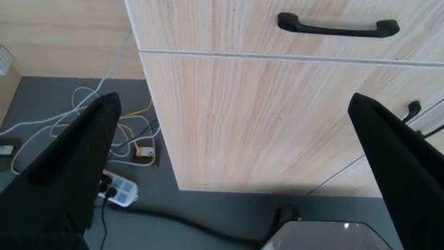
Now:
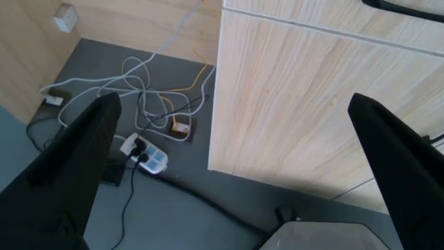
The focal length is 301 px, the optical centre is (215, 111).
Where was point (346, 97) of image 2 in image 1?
[293, 110]
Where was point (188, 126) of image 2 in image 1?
[152, 149]
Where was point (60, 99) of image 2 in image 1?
[10, 147]
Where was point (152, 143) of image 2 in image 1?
[118, 175]
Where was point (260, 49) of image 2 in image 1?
[192, 82]
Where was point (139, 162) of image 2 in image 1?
[108, 198]
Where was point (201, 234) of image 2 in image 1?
out of view
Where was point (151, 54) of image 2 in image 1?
[100, 80]
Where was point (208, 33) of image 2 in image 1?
hidden
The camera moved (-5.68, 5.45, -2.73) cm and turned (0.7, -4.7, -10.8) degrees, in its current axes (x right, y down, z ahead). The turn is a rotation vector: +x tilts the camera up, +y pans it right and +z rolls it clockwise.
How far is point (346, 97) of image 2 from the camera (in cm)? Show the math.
Same point in image 1: (293, 110)
Lens distortion: small
Corrected for the turn = (293, 110) rotated by (-0.7, 4.7, 10.8) degrees = (318, 131)
Disparity in y = 131 − 97 = 34 px
Pixels from centre = 131 − 111 = 20 px
Depth = (focal length × move down − pixels from centre × move ahead) ÷ disparity = (301 × 5.45 − 20 × (-2.73)) ÷ 34 = (1640.45 − (-54.6)) ÷ 34 = 1695.05 ÷ 34 = 49.9 cm
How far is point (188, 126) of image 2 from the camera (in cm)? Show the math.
Same point in image 1: (152, 149)
Lens distortion: small
Corrected for the turn = (152, 149) rotated by (-0.7, 4.7, 10.8) degrees = (171, 142)
Disparity in x = 171 − 188 = -17 px
Pixels from centre = 171 − 215 = -44 px
Depth = (focal length × move right − pixels from centre × move ahead) ÷ disparity = (301 × (-5.68) − (-44) × (-2.73)) ÷ (-17) = (-1709.68 − 120.12) ÷ (-17) = -1829.8 ÷ (-17) = 107.6 cm
